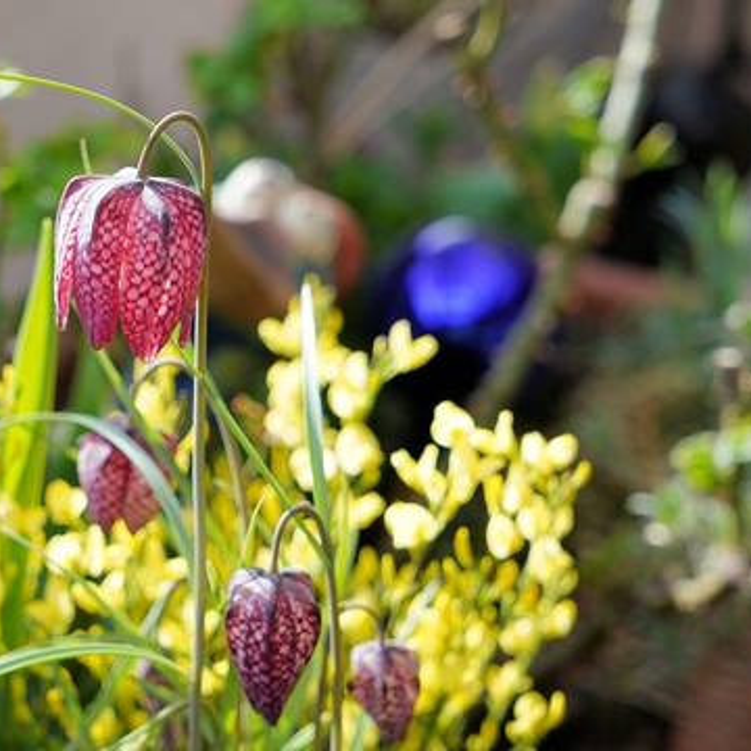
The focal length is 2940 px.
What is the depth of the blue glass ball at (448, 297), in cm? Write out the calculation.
Edges: (397, 260), (520, 314)
Physical span ≈ 4.9 cm
Apparent span = √((520 − 397)² + (314 − 260)²) = 134 px
Depth = focal length × physical span ÷ apparent span = 2940 × 4.9 ÷ 134 = 107.5 cm
